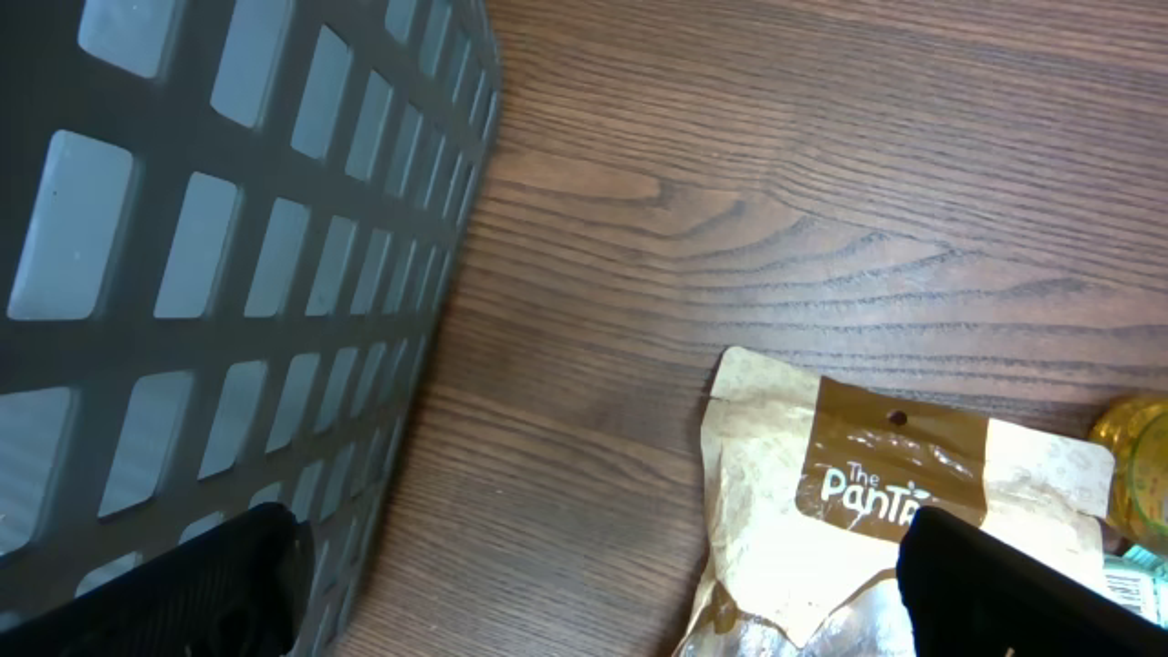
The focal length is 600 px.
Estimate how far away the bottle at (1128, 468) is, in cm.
24.2
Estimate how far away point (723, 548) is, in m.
0.245
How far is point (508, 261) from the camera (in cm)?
29.0
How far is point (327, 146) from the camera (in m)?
0.148
